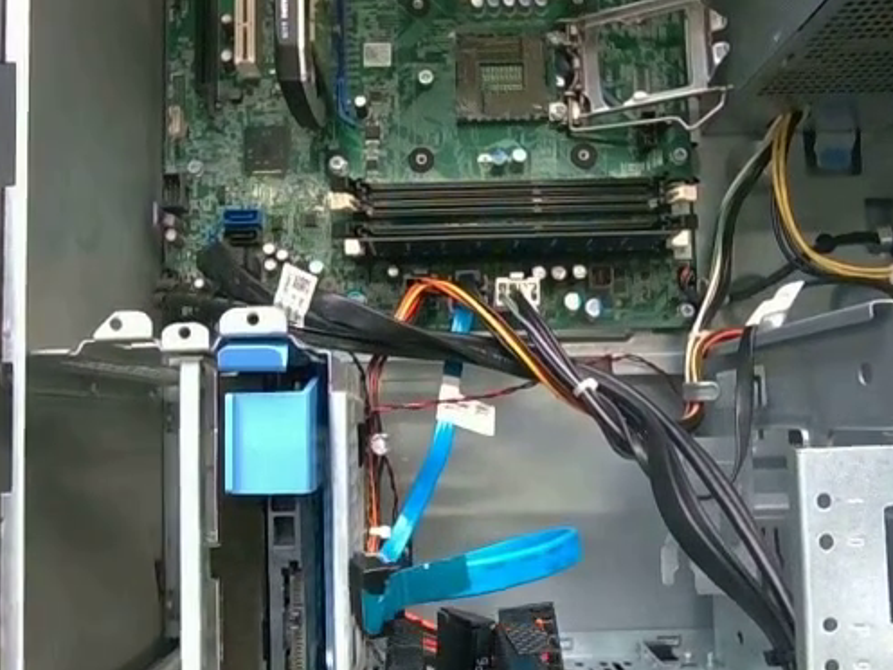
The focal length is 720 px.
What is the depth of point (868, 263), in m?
0.33
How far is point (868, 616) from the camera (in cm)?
17.3
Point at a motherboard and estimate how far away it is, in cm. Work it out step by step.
Pixel: (396, 110)
Edges: (166, 138), (692, 138)
Size in pixels = 692 - 166 = 526 px
True size ≈ 24.3 cm
Distance = focal length · true size / size in pixels = 720 · 24.3 / 526 = 33.3 cm
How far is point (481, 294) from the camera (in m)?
0.31
